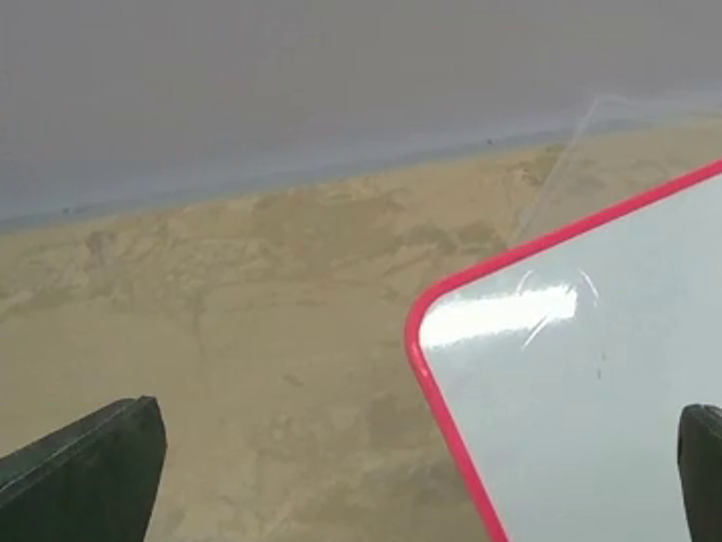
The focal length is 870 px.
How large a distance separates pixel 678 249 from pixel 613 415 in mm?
81

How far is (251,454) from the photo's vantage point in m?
0.523

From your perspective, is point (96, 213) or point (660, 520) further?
point (96, 213)

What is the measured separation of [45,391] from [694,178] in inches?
16.40

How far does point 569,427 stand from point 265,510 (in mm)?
211

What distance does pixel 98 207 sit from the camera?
698mm

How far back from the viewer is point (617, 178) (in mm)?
656

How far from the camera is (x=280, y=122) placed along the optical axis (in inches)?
26.97

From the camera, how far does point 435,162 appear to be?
0.695 metres

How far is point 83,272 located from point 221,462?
20.3 cm

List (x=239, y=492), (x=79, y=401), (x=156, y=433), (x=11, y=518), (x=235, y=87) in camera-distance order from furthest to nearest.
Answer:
(x=235, y=87)
(x=79, y=401)
(x=239, y=492)
(x=156, y=433)
(x=11, y=518)

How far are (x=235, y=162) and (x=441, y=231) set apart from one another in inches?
7.07

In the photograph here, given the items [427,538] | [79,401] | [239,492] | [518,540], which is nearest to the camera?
[518,540]

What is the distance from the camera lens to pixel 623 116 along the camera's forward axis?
70.6 centimetres

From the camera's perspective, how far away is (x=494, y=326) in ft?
1.176

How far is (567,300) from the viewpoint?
1.196 ft

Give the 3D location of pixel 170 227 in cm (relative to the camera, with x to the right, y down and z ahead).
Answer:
(-13.9, -3.2, 67.0)

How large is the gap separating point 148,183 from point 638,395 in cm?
45.9

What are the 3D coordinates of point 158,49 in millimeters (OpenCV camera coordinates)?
(-140, -155, 631)

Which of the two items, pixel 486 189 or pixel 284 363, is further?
pixel 486 189

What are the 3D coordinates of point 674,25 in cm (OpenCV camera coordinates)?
(25.0, -19.6, 66.8)

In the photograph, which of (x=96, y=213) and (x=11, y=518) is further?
(x=96, y=213)

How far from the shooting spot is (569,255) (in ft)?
1.210
